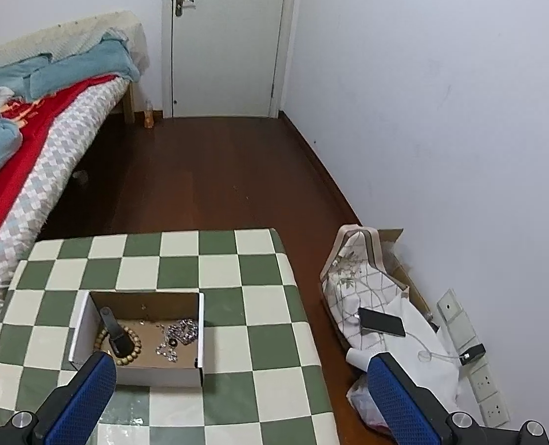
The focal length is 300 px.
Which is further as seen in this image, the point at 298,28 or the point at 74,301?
the point at 298,28

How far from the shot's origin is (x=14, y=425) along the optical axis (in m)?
0.04

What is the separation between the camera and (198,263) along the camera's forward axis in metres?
0.55

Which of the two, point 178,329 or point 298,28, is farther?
point 298,28

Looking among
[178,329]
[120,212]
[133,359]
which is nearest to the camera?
[133,359]

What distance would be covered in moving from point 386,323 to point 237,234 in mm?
509

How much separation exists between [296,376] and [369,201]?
39.74 inches

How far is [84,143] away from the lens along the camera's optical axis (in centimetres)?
99.5

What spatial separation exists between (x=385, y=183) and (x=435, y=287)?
46.2cm

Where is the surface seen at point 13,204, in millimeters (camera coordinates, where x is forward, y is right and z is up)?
(574, -671, 80)

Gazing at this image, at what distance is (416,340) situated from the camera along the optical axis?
2.468 feet

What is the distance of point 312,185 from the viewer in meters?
1.72

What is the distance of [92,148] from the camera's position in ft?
5.83

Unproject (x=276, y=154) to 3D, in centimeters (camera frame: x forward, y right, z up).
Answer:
(194.7, 1.7, 44.4)

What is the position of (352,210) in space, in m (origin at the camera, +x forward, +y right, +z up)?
(1.438, 0.379, 0.064)

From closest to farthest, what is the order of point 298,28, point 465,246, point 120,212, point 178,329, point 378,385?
point 378,385
point 178,329
point 465,246
point 120,212
point 298,28

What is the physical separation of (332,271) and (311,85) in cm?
137.1

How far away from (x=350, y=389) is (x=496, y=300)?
517mm

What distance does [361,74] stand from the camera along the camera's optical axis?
124.2cm

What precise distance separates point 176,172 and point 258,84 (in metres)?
1.12

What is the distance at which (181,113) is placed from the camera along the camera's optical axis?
225.8 cm

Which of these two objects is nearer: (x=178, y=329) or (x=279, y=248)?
(x=178, y=329)

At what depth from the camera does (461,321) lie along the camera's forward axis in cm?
73.8
